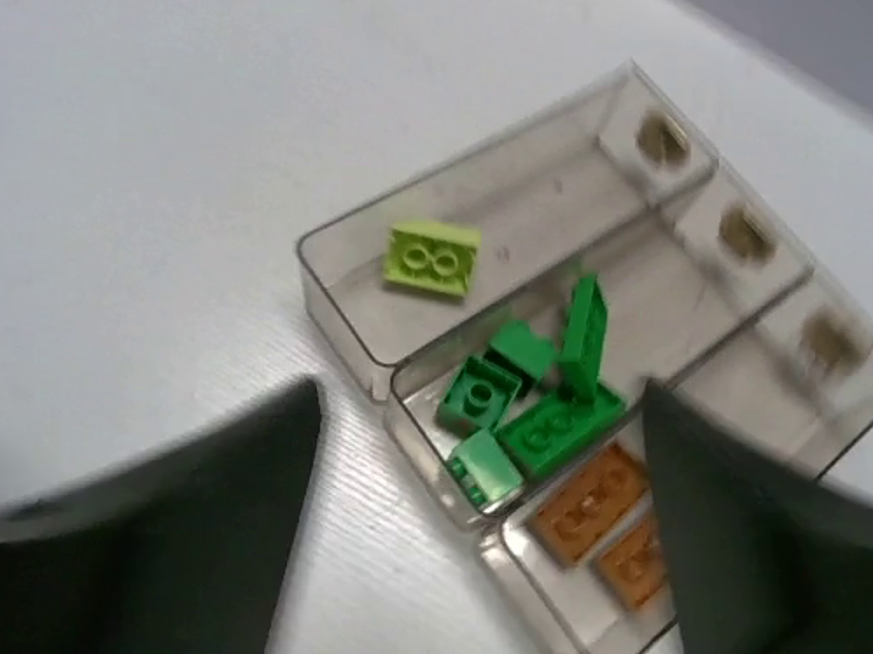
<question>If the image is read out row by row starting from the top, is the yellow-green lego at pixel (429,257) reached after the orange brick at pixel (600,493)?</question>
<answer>no</answer>
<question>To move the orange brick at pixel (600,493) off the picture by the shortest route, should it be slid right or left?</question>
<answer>right</answer>
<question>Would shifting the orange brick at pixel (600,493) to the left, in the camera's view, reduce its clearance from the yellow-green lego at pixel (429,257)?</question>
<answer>yes</answer>
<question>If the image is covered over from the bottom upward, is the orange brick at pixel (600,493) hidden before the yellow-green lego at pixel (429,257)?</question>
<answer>yes</answer>
